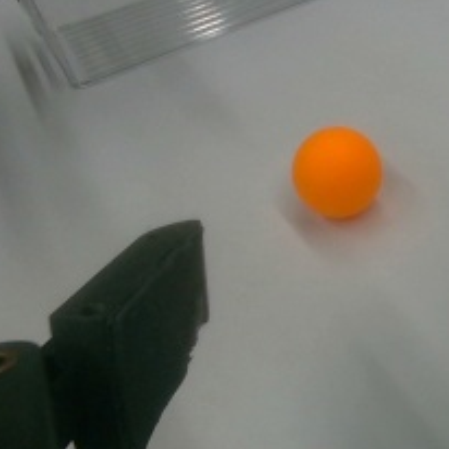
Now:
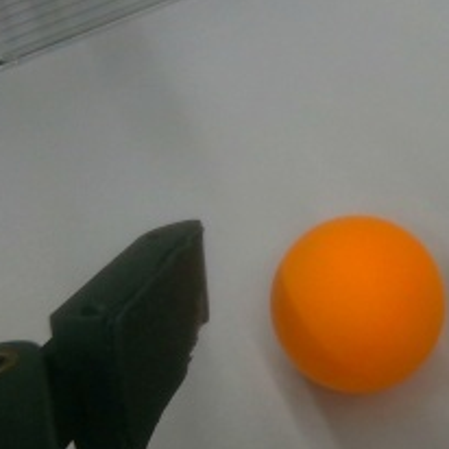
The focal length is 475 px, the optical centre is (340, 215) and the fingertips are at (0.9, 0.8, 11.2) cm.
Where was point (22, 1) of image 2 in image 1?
[95, 45]
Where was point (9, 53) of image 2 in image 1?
[93, 76]
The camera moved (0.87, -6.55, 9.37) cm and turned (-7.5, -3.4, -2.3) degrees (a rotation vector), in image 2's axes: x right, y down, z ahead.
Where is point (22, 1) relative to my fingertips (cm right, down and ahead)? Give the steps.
Match in image 1: (95, 45)
Lens distortion: small
With the camera's turn undone = (95, 45) rotated by (7.5, 3.4, 2.3) degrees = (125, -33)
Disparity in x = 125 − 22 = 103 px
Pixels from centre = 125 − 340 = -215 px
Depth = (focal length × move right − pixels from centre × move ahead) / disparity = (475 × 0.87 − (-215) × 9.37) / 103 = (413.25 − (-2014.55)) / 103 = 2427.8 / 103 = 23.6 cm
Right of the camera ≈ -16.0 cm
Down from the camera ≈ -10.7 cm
From the fingertips = (right, down, depth) − fingertips = (-16.0, -10.7, 23.6) − (0.9, 0.8, 11.2) = (-16.9, -11.5, 12.4) cm
If I closed now, would that point be between the fingertips? no
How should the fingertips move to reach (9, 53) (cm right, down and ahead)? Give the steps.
Match in image 1: (93, 76)
Lens distortion: small
With the camera's turn undone = (93, 76) rotated by (7.5, 3.4, 2.3) degrees = (124, 1)
Disparity in x = 124 − 9 = 115 px
Pixels from centre = 124 − 340 = -216 px
Depth = (focal length × move right − pixels from centre × move ahead) / disparity = (475 × 0.87 − (-216) × 9.37) / 115 = (413.25 − (-2023.92)) / 115 = 2437.17 / 115 = 21.2 cm
Right of the camera ≈ -15.0 cm
Down from the camera ≈ -7.3 cm
From the fingertips = (right, down, depth) − fingertips = (-15.0, -7.3, 21.2) − (0.9, 0.8, 11.2) = (-15.9, -8.1, 10.0) cm
If I closed now, would that point be between the fingertips? no
